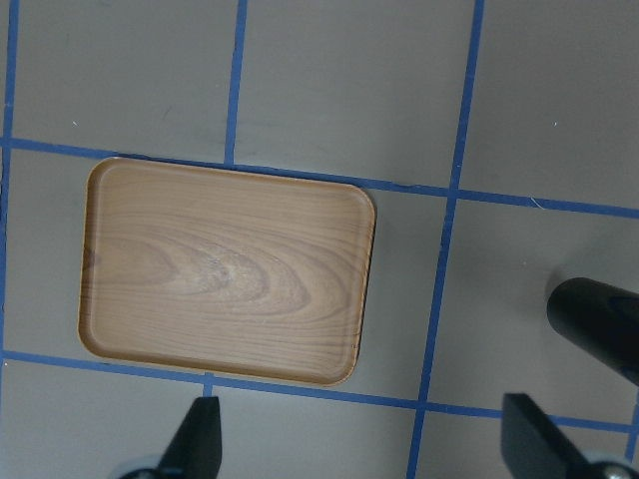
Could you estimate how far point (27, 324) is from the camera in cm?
52.6

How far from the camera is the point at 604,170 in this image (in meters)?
0.494

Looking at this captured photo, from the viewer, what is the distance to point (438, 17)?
48.1 centimetres

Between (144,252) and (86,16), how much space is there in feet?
0.846

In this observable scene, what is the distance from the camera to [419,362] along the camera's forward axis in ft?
1.713

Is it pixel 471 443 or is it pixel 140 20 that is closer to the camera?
pixel 140 20

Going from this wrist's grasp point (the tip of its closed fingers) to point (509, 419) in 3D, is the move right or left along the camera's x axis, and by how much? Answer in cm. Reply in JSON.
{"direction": "right", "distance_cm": 4.5}

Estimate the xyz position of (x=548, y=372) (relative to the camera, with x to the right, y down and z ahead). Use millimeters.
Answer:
(255, 148, 521)

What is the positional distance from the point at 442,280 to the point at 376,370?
126 mm

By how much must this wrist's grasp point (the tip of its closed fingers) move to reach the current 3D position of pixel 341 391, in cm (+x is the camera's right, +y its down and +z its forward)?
(1.0, 11.4, 36.7)

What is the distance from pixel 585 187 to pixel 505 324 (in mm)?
172

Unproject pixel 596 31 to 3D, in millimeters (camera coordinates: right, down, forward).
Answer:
(285, -219, 479)

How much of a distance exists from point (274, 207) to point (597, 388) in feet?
1.368

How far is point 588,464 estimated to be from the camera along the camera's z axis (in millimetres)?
113

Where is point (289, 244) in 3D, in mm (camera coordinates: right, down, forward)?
(-36, 4, 509)

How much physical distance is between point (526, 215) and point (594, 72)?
163 mm

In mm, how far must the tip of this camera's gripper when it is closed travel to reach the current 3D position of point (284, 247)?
357

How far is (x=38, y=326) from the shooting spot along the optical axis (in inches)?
20.71

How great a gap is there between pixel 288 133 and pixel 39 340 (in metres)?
0.369

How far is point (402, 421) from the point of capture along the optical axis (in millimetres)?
530

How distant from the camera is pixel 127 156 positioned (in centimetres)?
50.3

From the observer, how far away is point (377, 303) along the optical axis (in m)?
0.516

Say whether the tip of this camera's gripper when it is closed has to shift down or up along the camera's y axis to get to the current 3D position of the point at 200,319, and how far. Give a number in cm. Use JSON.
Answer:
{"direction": "down", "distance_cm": 3.1}

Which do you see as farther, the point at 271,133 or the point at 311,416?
the point at 311,416
